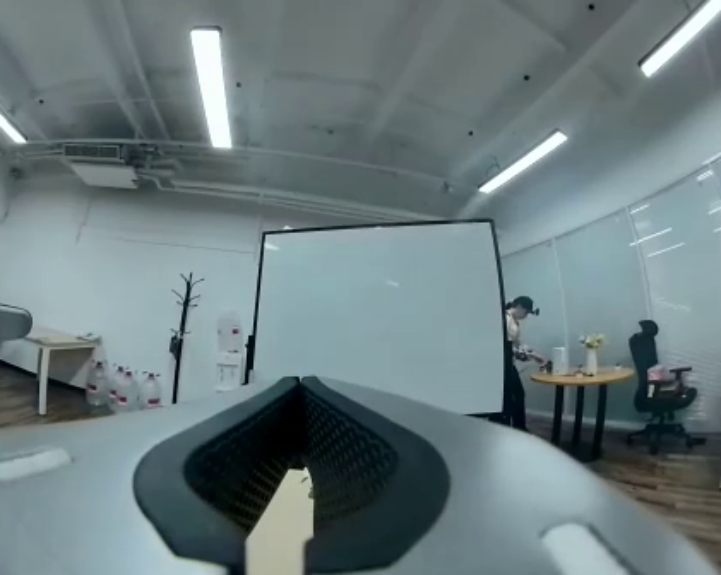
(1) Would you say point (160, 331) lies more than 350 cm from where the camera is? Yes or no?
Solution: no
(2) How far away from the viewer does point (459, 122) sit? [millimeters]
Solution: 2932 mm, roughly.
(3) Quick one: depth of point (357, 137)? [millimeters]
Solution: It's roughly 3148 mm from the lens.
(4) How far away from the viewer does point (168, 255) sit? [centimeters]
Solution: 264.5 cm.
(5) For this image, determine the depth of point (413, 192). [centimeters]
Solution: It's roughly 400.8 cm from the lens.
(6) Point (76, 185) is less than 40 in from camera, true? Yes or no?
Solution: no
